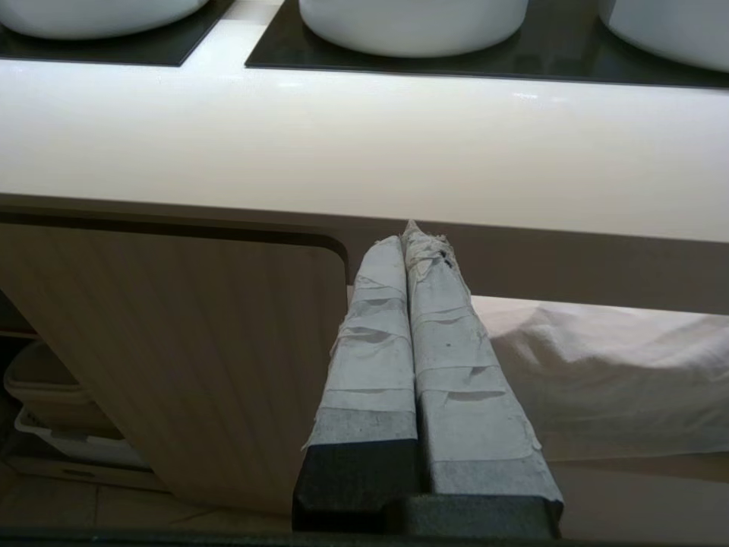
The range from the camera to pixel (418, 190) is 0.407 metres.
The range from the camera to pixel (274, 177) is 0.420 metres.
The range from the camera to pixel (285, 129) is 0.473 metres.
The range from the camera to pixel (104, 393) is 0.703 metres.
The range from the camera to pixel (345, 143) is 0.455 metres.
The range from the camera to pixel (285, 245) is 0.415 metres.
